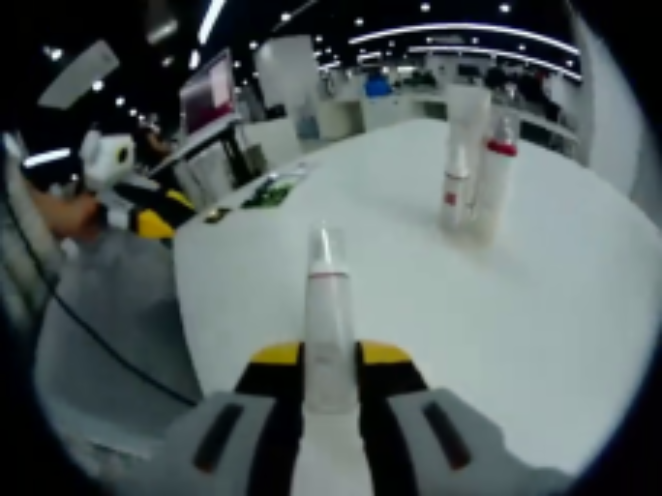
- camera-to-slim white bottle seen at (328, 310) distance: 11.4 centimeters
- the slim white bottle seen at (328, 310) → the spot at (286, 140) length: 211.2 centimeters
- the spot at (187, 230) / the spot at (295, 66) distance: 468.7 centimeters
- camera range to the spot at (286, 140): 188.5 centimeters
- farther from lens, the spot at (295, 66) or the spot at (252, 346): the spot at (295, 66)
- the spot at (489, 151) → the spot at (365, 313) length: 21.6 centimeters
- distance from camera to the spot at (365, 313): 20.0 centimeters
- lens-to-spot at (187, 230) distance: 43.7 centimeters
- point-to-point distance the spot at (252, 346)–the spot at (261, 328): 2.3 centimeters
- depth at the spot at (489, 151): 16.8 centimeters
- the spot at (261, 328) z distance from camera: 21.0 centimeters
